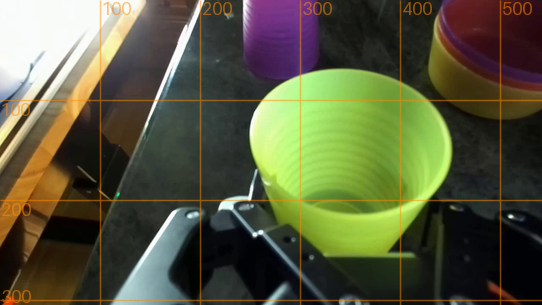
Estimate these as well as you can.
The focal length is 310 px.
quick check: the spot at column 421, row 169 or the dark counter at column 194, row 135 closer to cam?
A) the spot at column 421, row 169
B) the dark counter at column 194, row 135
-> A) the spot at column 421, row 169
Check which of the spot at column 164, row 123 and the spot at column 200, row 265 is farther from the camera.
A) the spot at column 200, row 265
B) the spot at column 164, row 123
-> B) the spot at column 164, row 123
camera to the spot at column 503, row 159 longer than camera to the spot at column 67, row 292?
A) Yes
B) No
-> B) No
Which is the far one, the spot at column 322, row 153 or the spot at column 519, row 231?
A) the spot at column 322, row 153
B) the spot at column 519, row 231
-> A) the spot at column 322, row 153
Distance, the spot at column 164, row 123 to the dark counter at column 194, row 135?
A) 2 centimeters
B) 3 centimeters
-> B) 3 centimeters
